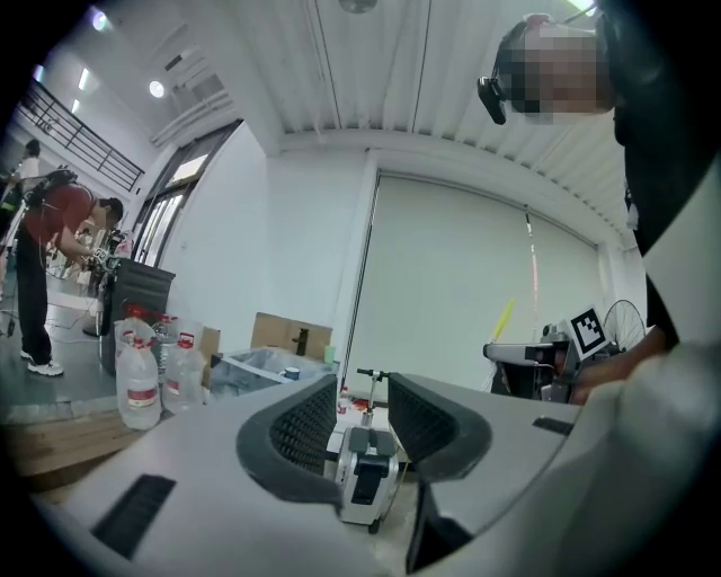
What's the 3D distance the spot at pixel (x=434, y=300) to the spot at pixel (x=255, y=267)? Roughly is fine.

1.5 meters.

Tell me if the spot at pixel (x=428, y=205) is nearer to the camera than 1 meter. (yes/no)

No.

How far is the spot at pixel (x=450, y=227) from me, looking through this camera? Roughly is fine.

1.4 meters.

How far is the spot at pixel (x=415, y=204) from where the picture was taken? Roughly is fine.

1.5 meters.

Is the spot at pixel (x=434, y=300) in excess of 0.7 meters from the lens? (yes/no)

Yes.

